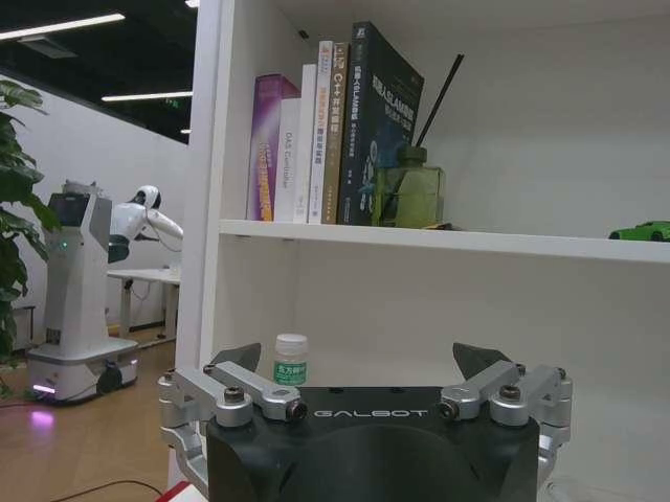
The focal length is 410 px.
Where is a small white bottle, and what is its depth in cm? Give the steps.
Location: (291, 347)
Edge pixels: (275, 359), (306, 360)
Size in the image = √((306 - 275)² + (360 - 359)²) = 31 px
Actual size ≈ 3.9 cm
Depth = focal length × actual size / size in the image = 410 × 3.9 / 31 = 51.6 cm
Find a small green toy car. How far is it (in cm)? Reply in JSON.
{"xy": [652, 230], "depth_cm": 40.6}
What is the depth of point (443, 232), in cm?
42.6
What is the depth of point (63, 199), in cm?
252.8
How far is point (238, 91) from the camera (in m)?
0.534
